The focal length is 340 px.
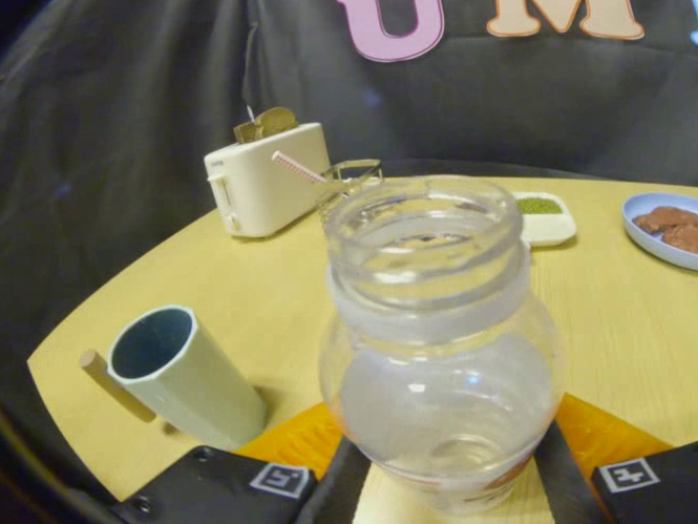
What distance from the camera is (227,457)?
83 millimetres

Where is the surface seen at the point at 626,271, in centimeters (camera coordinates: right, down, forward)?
(27.4, 1.3, 26.5)

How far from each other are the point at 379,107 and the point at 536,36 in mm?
446

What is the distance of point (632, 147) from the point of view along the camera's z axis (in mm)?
492

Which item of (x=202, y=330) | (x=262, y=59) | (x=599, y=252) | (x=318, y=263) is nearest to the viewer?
(x=202, y=330)

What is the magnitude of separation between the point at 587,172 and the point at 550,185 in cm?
21.8

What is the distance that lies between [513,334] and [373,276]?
3.9 cm

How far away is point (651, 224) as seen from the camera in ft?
0.98

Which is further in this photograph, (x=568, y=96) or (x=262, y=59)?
(x=262, y=59)

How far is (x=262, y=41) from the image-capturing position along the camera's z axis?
0.90 m

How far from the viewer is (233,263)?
51.0cm

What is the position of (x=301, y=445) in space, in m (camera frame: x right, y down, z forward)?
(-0.021, 0.069, 0.100)

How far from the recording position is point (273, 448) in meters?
0.10

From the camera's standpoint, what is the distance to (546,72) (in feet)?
1.73

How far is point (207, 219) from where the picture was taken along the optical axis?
2.480 ft

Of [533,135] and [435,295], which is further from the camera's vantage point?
[533,135]

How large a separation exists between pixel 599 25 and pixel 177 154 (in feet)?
3.75

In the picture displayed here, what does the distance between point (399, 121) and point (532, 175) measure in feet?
1.22

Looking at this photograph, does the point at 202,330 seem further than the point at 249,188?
No

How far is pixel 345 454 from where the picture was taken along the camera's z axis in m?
0.09

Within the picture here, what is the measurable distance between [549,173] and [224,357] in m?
0.74

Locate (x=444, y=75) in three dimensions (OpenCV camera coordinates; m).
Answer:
(0.187, -0.499, 0.668)

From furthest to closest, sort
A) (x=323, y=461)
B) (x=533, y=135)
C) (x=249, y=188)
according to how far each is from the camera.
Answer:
1. (x=533, y=135)
2. (x=249, y=188)
3. (x=323, y=461)
